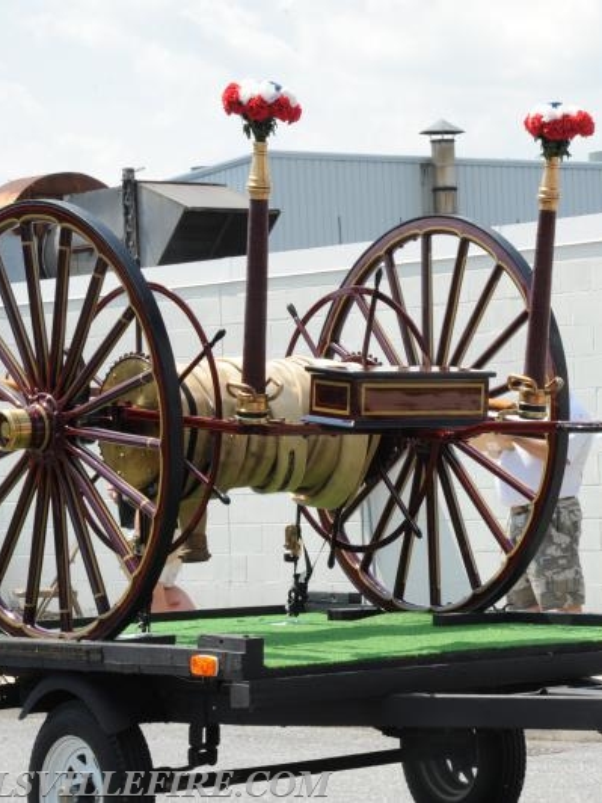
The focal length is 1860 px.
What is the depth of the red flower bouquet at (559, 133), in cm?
655.1
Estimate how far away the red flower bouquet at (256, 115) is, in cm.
631.6
